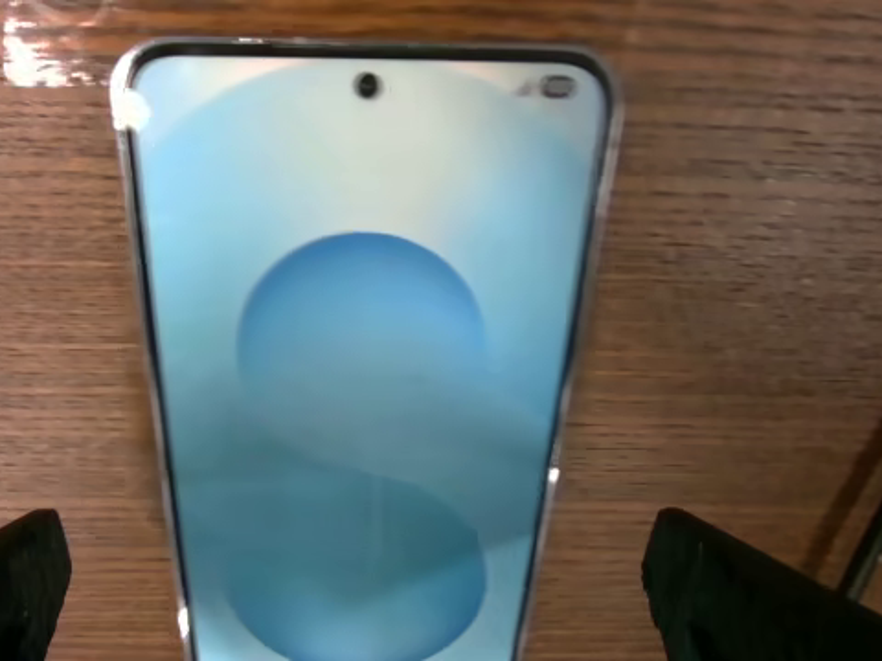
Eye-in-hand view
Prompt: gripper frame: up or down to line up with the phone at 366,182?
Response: Up.

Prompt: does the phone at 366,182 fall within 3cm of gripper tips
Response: No.

